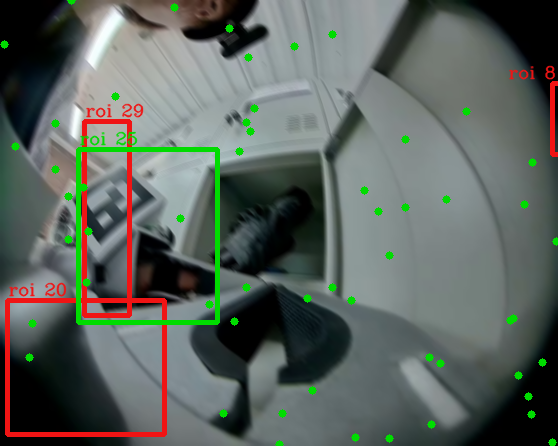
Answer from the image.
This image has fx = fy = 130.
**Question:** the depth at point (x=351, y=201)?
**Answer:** 14.2 cm

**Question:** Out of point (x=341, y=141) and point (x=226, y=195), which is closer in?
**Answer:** point (x=341, y=141)

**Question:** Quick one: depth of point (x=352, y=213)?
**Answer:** 13.7 cm

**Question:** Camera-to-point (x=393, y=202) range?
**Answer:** 8.1 cm

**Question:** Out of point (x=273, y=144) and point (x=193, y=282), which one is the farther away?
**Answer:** point (x=273, y=144)

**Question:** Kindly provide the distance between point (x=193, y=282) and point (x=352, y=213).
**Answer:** 16.5 cm

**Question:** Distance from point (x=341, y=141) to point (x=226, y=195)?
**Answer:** 31.4 cm

